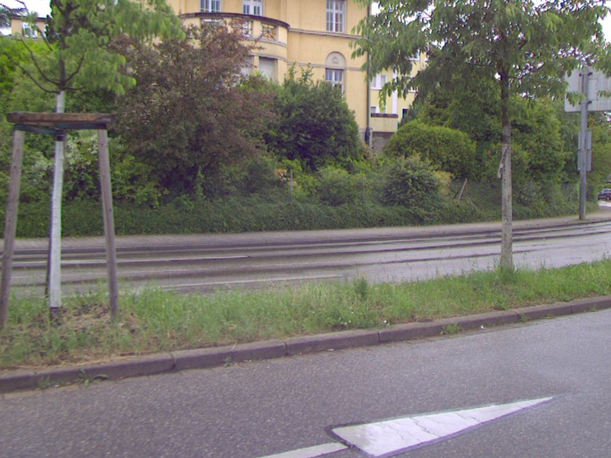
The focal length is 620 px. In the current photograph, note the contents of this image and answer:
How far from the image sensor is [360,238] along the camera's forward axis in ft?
56.7

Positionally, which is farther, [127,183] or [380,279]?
[127,183]

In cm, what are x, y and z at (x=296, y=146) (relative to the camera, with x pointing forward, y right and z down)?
(2266, -34, -291)

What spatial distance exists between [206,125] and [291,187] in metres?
4.30

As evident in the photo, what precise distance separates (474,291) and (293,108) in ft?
49.8

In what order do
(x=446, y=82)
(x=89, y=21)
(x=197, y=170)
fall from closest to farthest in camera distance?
(x=89, y=21) < (x=446, y=82) < (x=197, y=170)

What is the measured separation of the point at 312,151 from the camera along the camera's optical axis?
22.7 meters

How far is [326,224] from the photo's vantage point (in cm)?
1933

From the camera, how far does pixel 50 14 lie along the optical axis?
5.26 m

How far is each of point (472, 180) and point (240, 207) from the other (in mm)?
15306

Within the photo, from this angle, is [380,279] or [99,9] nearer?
[99,9]

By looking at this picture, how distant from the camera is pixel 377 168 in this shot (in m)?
25.2

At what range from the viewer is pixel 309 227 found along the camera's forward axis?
738 inches

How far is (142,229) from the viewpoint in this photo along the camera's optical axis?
15963mm

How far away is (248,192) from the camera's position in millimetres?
19339

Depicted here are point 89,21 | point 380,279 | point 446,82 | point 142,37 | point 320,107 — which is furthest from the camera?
point 320,107

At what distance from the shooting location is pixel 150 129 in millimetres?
16509

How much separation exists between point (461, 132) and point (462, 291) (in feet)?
70.3

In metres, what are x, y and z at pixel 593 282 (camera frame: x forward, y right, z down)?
(8.50, 3.91, 0.70)

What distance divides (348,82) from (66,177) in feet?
57.1

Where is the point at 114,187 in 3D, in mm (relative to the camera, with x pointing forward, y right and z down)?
(15751, -4841, -1027)

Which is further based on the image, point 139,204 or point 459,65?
point 139,204

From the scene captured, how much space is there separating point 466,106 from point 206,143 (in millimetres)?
16848
